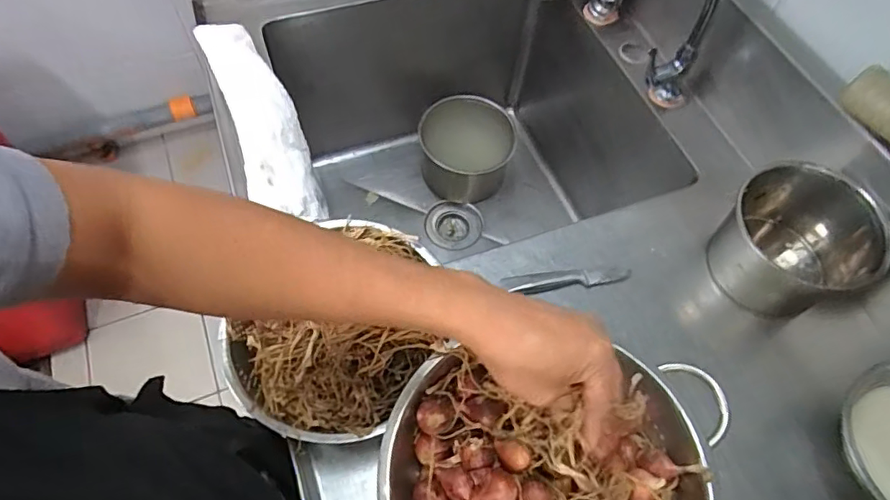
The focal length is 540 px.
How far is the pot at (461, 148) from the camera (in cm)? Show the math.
Edges: (465, 94), (466, 203)
Real size ~ 22.3 cm
Size in pixels = sqrt((466 - 465)**2 + (203 - 94)**2) = 109 px
Distance from the camera = focal length * real size / size in pixels = 540 * 22.3 / 109 = 110.5 cm
